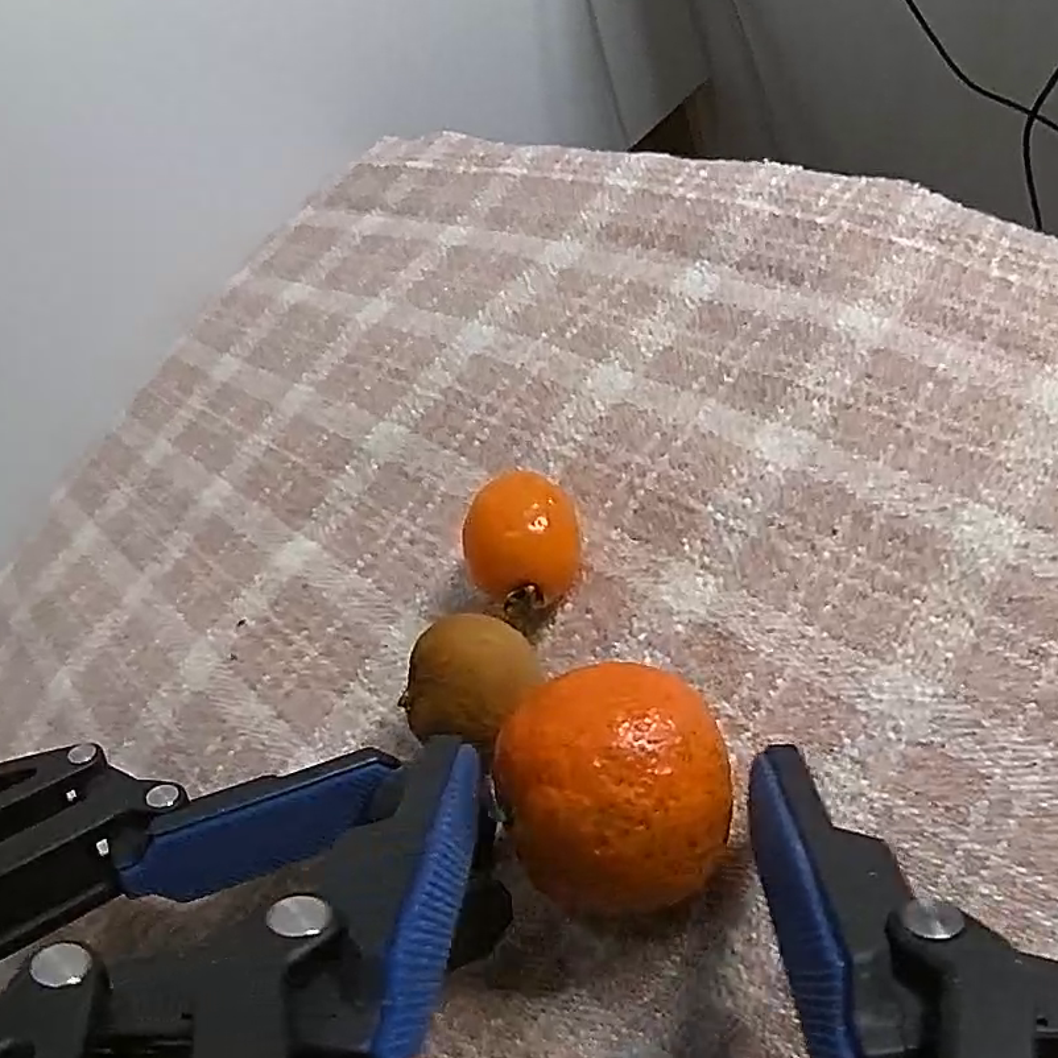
The real width of the big orange near x=610, y=763 is roughly three centimetres.
The camera sees the big orange near x=610, y=763 at a depth of eleven centimetres.
The depth of the small kiwi near x=470, y=668 is fourteen centimetres.
